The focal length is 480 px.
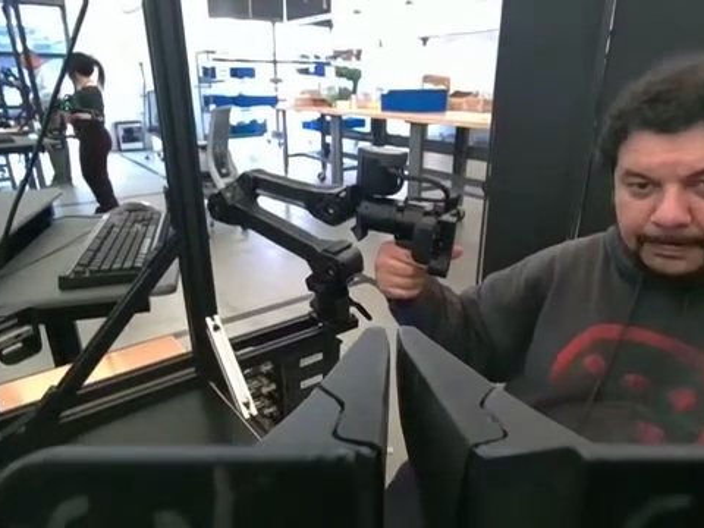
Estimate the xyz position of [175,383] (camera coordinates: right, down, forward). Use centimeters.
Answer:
(-25.5, 17.3, 68.1)

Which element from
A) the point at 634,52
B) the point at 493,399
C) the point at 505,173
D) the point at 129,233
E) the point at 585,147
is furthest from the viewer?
the point at 505,173

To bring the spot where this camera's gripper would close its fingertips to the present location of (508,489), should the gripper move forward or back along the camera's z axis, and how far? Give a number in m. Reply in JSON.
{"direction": "back", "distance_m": 0.059}

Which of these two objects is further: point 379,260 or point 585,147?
point 585,147

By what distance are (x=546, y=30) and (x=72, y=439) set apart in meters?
2.31

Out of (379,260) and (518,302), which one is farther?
(518,302)

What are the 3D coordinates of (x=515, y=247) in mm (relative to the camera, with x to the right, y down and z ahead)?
(885, -91, 2575)

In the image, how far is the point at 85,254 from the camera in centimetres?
95.6

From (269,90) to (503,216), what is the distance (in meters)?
3.31

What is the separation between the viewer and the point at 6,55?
4.19 metres

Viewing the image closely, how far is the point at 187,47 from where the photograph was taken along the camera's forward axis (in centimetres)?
56.7

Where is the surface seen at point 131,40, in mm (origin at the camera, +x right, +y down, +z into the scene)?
(-2018, -2044, 4317)

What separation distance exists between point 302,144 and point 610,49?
3635 millimetres

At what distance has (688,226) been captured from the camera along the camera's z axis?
600mm

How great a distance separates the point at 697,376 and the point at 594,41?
1.78 metres

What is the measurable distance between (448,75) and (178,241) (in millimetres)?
4477

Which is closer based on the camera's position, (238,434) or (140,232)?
(238,434)

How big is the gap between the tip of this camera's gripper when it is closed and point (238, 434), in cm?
54.9

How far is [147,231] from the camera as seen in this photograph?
110.4 centimetres

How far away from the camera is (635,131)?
59.4 cm

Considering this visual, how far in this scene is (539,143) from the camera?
228.7 cm

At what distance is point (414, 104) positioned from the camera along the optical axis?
385.2 centimetres

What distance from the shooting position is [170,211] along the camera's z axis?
0.62 metres

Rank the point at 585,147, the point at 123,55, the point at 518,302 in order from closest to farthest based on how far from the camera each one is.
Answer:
1. the point at 518,302
2. the point at 585,147
3. the point at 123,55

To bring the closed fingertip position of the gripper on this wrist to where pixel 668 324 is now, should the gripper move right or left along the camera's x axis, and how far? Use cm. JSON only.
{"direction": "right", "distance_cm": 44.2}

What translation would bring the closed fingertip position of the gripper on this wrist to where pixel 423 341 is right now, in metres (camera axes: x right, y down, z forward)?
(0.005, -0.005, -0.015)

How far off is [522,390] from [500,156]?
1856 mm
